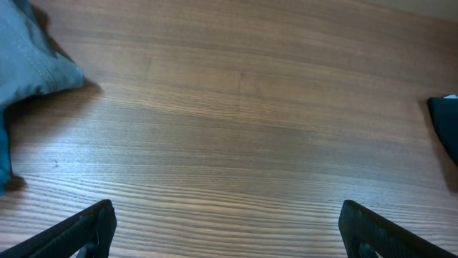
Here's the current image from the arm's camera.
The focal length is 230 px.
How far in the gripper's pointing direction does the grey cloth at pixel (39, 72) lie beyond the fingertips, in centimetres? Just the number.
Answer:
23.1
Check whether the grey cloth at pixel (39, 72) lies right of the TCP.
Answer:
nope
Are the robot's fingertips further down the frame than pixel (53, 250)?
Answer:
nope
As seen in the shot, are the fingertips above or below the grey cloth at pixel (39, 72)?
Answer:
below
